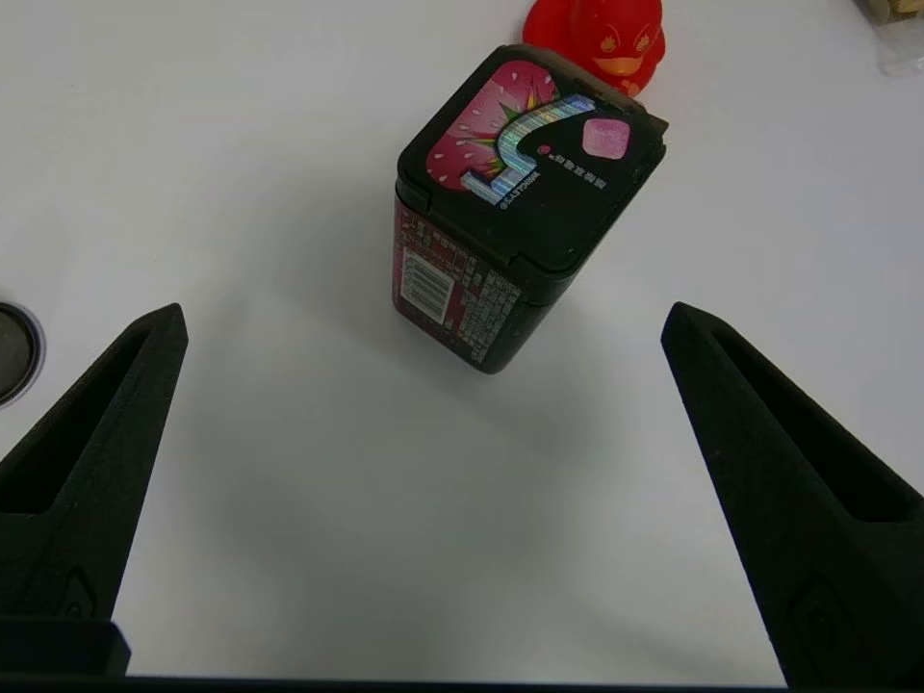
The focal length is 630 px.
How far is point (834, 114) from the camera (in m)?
0.22
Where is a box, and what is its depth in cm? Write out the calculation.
Location: (518, 207)
Opposite edges: (418, 133), (588, 259)
Size in pixels = √((588 − 418)² + (259 − 133)²) = 212 px
Physical size ≈ 4.2 cm
Depth = focal length × physical size ÷ size in pixels = 630 × 4.2 ÷ 212 = 12.5 cm
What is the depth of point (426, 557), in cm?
17.9
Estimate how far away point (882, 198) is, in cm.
21.0
